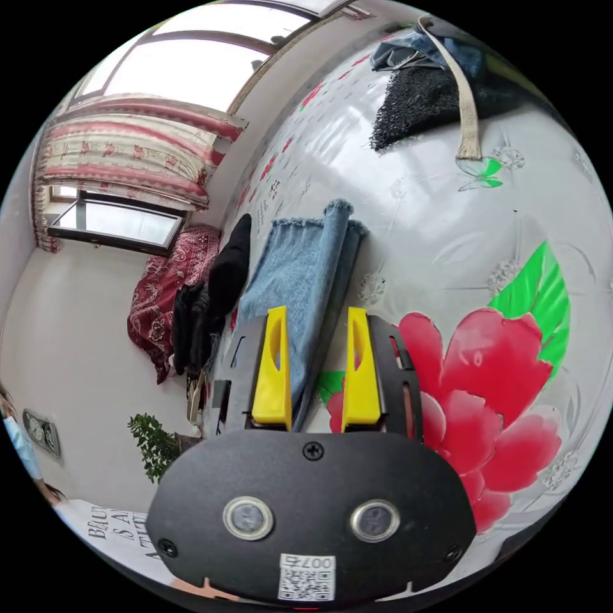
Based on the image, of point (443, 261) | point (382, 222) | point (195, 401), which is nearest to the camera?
point (443, 261)

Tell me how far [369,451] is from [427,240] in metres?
0.167

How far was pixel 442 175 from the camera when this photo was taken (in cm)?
12.1

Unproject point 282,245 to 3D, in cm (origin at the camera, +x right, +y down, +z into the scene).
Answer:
(-4.9, -12.2, 34.7)

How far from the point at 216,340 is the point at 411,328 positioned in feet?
2.633

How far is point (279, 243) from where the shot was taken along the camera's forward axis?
35.6 cm

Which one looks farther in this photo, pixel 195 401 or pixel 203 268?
pixel 203 268

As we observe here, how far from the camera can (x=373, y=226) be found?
0.189 meters

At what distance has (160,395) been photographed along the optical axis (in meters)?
1.117

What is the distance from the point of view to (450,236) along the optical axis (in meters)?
0.117

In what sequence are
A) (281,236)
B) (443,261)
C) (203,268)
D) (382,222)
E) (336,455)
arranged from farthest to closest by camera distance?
(203,268) > (281,236) > (382,222) > (443,261) > (336,455)

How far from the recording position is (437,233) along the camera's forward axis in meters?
0.128

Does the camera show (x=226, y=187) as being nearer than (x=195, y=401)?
No

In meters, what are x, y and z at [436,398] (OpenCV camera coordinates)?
(0.099, 0.069, 0.104)

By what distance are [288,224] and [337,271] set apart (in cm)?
20.0

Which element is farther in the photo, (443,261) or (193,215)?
(193,215)

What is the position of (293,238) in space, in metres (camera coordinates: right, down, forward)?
(-0.024, -0.126, 0.319)

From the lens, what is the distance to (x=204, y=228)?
158.9cm

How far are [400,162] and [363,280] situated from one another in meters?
0.164

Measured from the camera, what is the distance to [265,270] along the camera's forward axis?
1.237 ft

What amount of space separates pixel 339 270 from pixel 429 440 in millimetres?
185

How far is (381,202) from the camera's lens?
0.184 m

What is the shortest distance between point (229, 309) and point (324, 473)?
2.262ft
